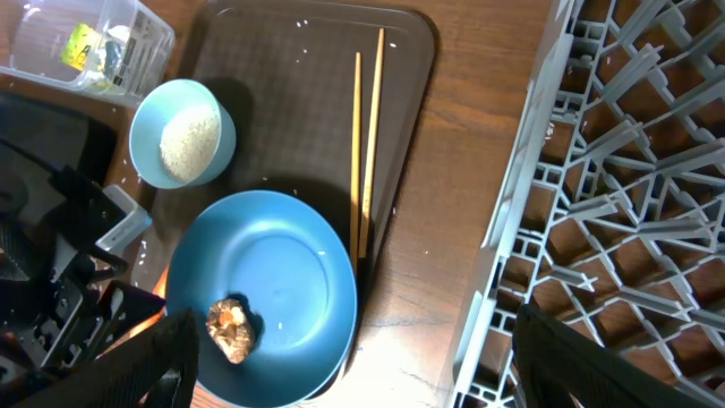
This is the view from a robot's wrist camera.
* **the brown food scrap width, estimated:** 4.0 centimetres
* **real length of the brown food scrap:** 6.4 centimetres
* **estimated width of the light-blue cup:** 11.8 centimetres
